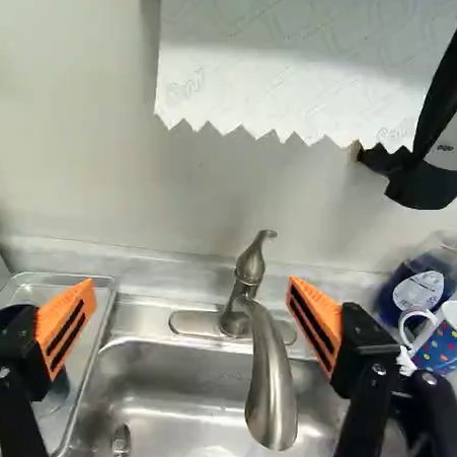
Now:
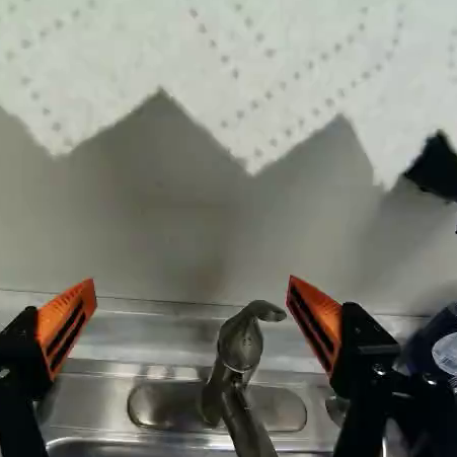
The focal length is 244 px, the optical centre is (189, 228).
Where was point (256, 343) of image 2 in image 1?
[260, 262]
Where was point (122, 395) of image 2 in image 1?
[164, 315]
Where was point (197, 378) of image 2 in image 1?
[216, 310]
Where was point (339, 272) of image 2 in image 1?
[321, 233]
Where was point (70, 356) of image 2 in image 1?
[125, 292]
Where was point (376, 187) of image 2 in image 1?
[341, 170]
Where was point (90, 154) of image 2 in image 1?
[159, 145]
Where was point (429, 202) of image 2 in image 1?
[379, 181]
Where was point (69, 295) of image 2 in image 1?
on the gripper
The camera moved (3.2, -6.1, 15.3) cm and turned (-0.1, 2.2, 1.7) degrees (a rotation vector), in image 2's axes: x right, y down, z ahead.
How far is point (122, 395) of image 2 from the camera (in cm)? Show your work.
Same point in image 1: (164, 315)
Lens distortion: small
With the camera's turn undone = (164, 315) rotated by (0.1, -2.2, -1.7) degrees = (157, 316)
Disparity in y = 316 − 395 = -79 px
Pixels from centre = 316 − 228 = 88 px
Depth = (focal length × move down − pixels from centre × move ahead) ÷ disparity = (244 × (-6.1) − 88 × 15.3) ÷ (-79) = (-1488.4 − 1346.4) ÷ (-79) = -2834.8 ÷ (-79) = 35.9 cm
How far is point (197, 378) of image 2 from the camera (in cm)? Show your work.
Same point in image 1: (216, 310)
Lens distortion: small
With the camera's turn undone = (216, 310) rotated by (0.1, -2.2, -1.7) degrees = (209, 309)
Disparity in y = 309 − 378 = -69 px
Pixels from centre = 309 − 228 = 81 px
Depth = (focal length × move down − pixels from centre × move ahead) ÷ disparity = (244 × (-6.1) − 81 × 15.3) ÷ (-69) = (-1488.4 − 1239.3) ÷ (-69) = -2727.7 ÷ (-69) = 39.5 cm
